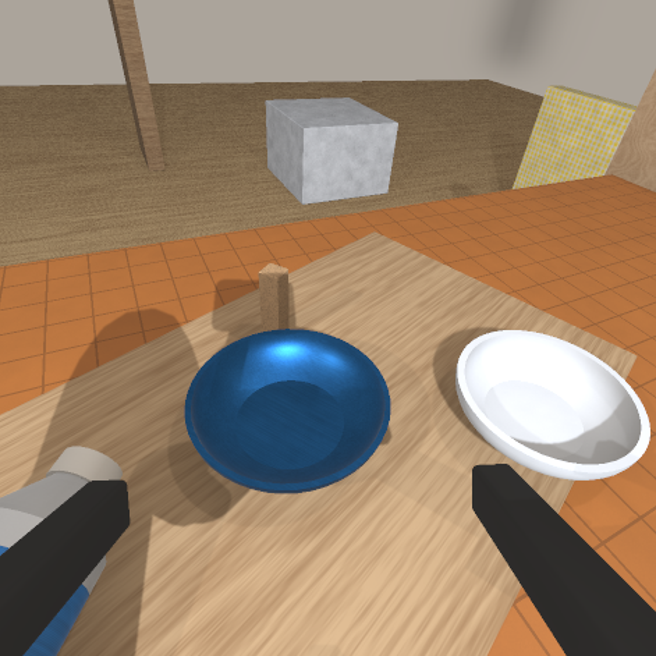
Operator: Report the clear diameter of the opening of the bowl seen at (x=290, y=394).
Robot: 11 centimeters.
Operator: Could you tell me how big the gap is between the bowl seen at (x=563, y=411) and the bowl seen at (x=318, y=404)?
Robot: 5 centimeters.
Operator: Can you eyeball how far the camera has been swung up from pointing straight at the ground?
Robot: 50 deg.
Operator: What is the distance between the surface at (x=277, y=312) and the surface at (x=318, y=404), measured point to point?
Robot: 8 centimeters.
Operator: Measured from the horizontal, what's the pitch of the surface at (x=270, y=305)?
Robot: 90 deg.
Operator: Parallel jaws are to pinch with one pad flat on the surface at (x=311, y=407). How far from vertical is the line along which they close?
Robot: 0 deg.
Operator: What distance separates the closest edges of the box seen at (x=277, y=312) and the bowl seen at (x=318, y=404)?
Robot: 2 centimeters.
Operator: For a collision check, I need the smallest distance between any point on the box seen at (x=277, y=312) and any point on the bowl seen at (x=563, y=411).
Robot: 13 centimeters.
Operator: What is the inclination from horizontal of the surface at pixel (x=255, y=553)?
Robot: 0 deg.
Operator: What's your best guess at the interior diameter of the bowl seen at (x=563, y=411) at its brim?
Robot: 11 centimeters.
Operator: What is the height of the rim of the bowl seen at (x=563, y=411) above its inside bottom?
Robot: 3 centimeters.
